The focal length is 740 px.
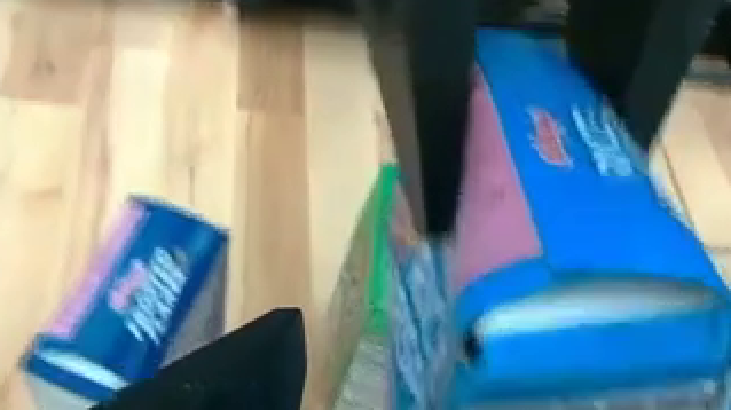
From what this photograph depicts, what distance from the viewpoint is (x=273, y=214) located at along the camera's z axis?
1.456ft

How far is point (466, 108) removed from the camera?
123 millimetres

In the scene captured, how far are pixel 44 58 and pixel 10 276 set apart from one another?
0.501 feet

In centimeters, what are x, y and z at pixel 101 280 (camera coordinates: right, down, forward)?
(-8.7, 2.5, 26.0)

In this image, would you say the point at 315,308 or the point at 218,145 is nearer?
the point at 315,308

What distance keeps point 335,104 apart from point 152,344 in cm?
28.0

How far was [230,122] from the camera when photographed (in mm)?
478

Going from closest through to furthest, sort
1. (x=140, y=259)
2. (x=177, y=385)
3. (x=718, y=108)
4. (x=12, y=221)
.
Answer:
(x=177, y=385)
(x=140, y=259)
(x=12, y=221)
(x=718, y=108)

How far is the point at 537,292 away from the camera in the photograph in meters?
0.088

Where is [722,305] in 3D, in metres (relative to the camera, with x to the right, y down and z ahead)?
(0.046, 0.013, 0.090)

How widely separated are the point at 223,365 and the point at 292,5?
0.473m

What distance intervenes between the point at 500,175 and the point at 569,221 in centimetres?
1.4

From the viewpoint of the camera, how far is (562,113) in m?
0.120

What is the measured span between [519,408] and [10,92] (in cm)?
44.0

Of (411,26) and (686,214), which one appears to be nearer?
(411,26)

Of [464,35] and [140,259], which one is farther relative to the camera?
[140,259]

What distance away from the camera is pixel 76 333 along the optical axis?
9.75 inches

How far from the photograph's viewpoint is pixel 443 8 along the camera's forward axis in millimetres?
117

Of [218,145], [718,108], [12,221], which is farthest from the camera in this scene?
[718,108]

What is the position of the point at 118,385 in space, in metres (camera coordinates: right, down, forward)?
(-0.078, 0.058, 0.246)

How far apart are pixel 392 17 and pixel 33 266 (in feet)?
1.089

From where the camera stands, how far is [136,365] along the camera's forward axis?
24.9 cm

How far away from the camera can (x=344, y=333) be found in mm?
331
